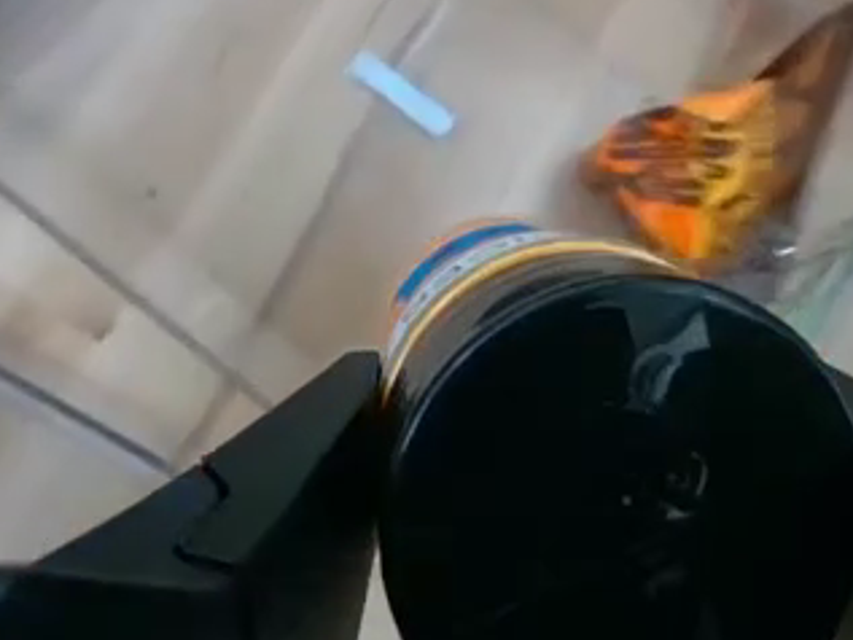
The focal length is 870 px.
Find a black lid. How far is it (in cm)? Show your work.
Position in the image: (617, 557)
Edges: (390, 494), (848, 490)
Span in the image = √((848 - 390)² + (494 - 490)²) = 458 px
True span ≈ 4.3 cm
Depth = focal length · true span / span in the image = 870 · 4.3 / 458 = 8.2 cm
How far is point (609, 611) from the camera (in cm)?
7.8
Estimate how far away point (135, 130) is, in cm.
27.9
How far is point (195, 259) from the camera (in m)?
0.279
